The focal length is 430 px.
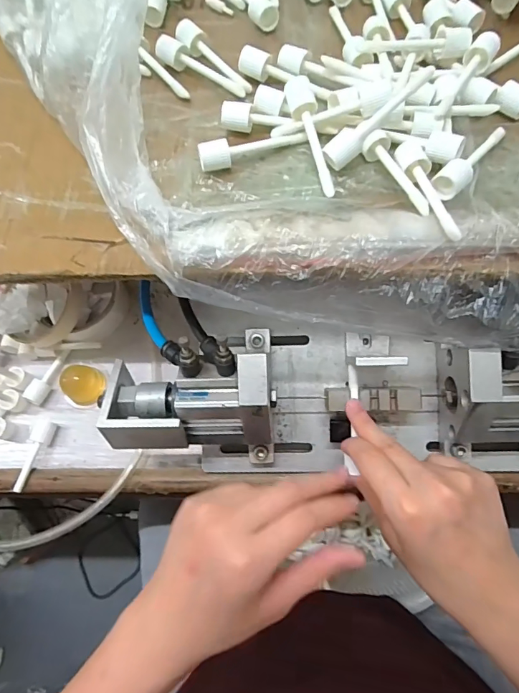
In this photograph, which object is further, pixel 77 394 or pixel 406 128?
pixel 77 394

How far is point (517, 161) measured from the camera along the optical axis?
0.298 m

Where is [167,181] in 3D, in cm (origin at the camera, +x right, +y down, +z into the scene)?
(-6.7, -12.0, 31.4)

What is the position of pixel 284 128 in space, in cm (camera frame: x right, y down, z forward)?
(1.8, -15.3, 30.4)

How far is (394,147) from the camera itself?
0.962ft

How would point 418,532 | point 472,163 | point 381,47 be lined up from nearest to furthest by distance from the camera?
point 418,532 → point 472,163 → point 381,47

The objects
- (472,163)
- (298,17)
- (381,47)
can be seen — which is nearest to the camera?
(472,163)

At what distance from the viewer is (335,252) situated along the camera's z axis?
258 millimetres

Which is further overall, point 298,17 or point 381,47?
point 298,17

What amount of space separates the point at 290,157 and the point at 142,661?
1.064 ft

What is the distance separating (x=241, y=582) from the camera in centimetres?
21.8

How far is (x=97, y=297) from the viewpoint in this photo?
0.449 meters

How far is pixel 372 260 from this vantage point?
255mm

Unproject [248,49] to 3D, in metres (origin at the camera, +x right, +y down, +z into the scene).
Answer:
(-0.008, -0.220, 0.320)

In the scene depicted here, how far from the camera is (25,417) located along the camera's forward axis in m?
0.417

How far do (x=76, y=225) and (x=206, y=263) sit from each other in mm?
113

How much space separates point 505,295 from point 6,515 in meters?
1.147

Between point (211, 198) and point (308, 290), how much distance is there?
3.93 inches

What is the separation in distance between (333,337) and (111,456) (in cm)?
23.0

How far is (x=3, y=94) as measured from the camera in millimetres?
357

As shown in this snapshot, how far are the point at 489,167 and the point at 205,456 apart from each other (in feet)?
1.017

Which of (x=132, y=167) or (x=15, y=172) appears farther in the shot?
(x=15, y=172)

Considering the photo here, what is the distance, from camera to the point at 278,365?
36.8 centimetres
